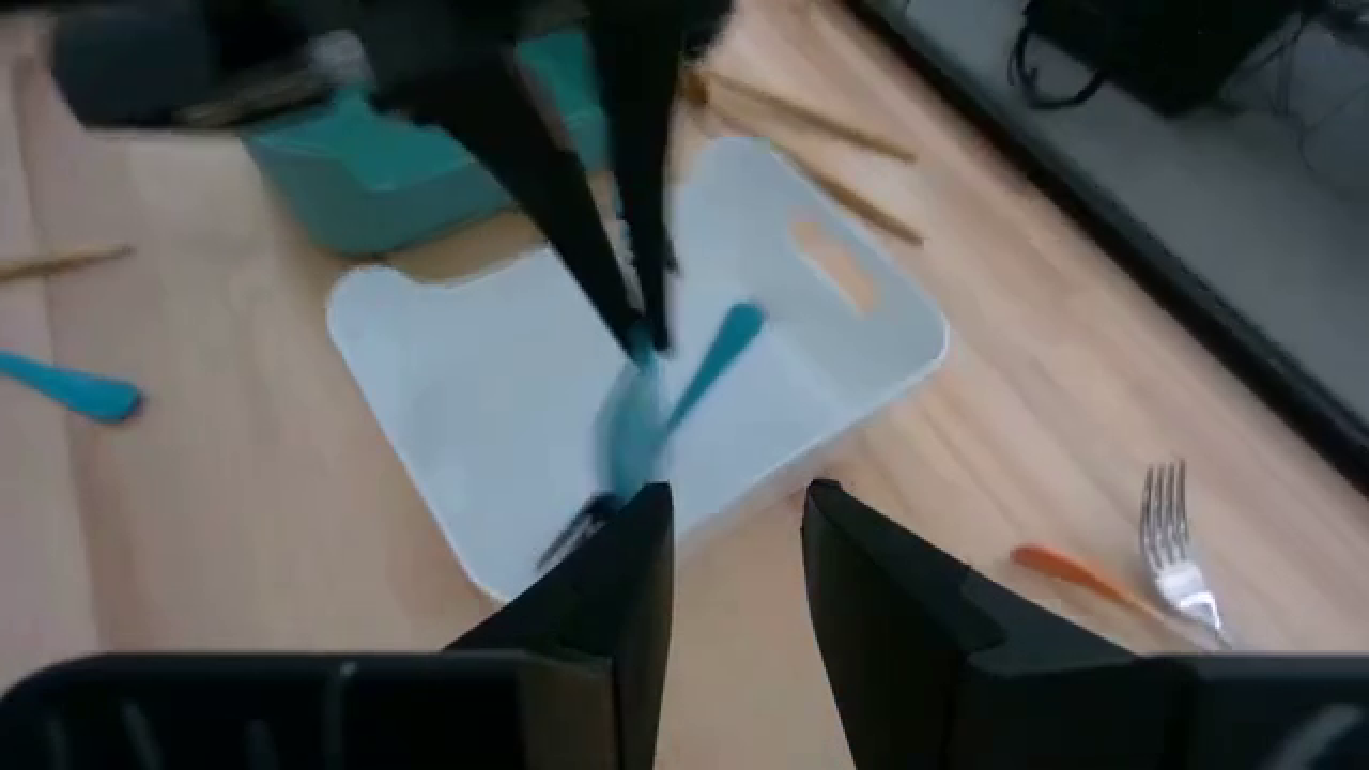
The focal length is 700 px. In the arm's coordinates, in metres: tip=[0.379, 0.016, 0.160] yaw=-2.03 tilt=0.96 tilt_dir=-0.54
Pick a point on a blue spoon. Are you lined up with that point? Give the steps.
Blue spoon: pixel (101, 396)
Where the gripper would land if it went straight down: (656, 705)
Error right in the picture ~ -0.231 m
Error up in the picture ~ 0.108 m
Picture right, in the arm's axes = (cos(yaw), sin(yaw)) = (cos(-2.03), sin(-2.03)) = (-0.443, -0.896)
Picture up, in the arm's axes = (-sin(yaw), cos(yaw)) = (0.896, -0.443)
Move = error right * picture right + error up * picture up = -0.231 * (-0.443, -0.896) + 0.108 * (0.896, -0.443) = (0.199, 0.159) m
New position = tip + move = (0.379, 0.016) + (0.199, 0.159) = (0.578, 0.175) m
Length of the move = sqrt(0.199**2 + 0.159**2) = 0.255 m
Lined up (within 0.02 m)? 0.255 >= 0.02, so no
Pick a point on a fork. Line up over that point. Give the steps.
Fork: pixel (1166, 544)
Where the gripper would land if it went straight down: (656, 705)
Error right in the picture ~ 0.236 m
Error up in the picture ~ 0.075 m
Picture right, in the arm's axes = (cos(yaw), sin(yaw)) = (cos(-2.03), sin(-2.03)) = (-0.443, -0.896)
Picture up, in the arm's axes = (-sin(yaw), cos(yaw)) = (0.896, -0.443)
Move = error right * picture right + error up * picture up = 0.236 * (-0.443, -0.896) + 0.075 * (0.896, -0.443) = (-0.037, -0.245) m
New position = tip + move = (0.379, 0.016) + (-0.037, -0.245) = (0.342, -0.229) m
Length of the move = sqrt((-0.037)**2 + (-0.245)**2) = 0.248 m
Lined up before the move (within 0.02 m)? 0.248 >= 0.02, so no
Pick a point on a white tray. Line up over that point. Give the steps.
White tray: pixel (482, 356)
Where the gripper would land if it went straight down: (656, 705)
Error right in the picture ~ -0.085 m
Error up in the picture ~ 0.147 m
Picture right, in the arm's axes = (cos(yaw), sin(yaw)) = (cos(-2.03), sin(-2.03)) = (-0.443, -0.896)
Picture up, in the arm's axes = (-sin(yaw), cos(yaw)) = (0.896, -0.443)
Move = error right * picture right + error up * picture up = -0.085 * (-0.443, -0.896) + 0.147 * (0.896, -0.443) = (0.169, 0.011) m
New position = tip + move = (0.379, 0.016) + (0.169, 0.011) = (0.548, 0.027) m
Length of the move = sqrt(0.169**2 + 0.011**2) = 0.169 m
Lined up before the move (within 0.02 m)? 0.169 >= 0.02, so no
